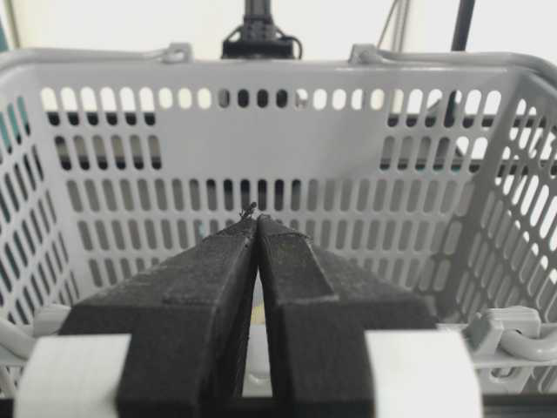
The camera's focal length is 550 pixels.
Please verify whether the lens is less than 20 cm from the basket wall at pixel [348, 131].
No
Please verify whether the lens is less than 6 cm from pixel [172, 340].
No
Please verify whether the lens is less than 68 cm from pixel [370, 32].
No
